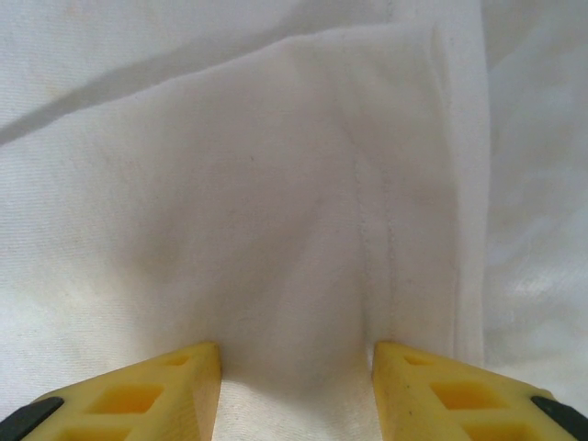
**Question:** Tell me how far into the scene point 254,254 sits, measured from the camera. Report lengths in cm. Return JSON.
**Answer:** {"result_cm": 8.9}

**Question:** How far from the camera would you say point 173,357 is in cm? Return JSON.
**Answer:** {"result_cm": 8.1}

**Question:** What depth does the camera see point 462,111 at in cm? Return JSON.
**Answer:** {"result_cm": 8.1}

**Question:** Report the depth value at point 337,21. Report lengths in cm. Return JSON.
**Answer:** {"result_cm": 7.7}

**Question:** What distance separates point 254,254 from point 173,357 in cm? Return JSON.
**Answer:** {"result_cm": 3.0}

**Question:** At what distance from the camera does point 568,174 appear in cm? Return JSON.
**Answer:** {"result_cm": 8.4}

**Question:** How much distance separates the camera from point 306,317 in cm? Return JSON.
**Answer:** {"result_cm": 9.3}

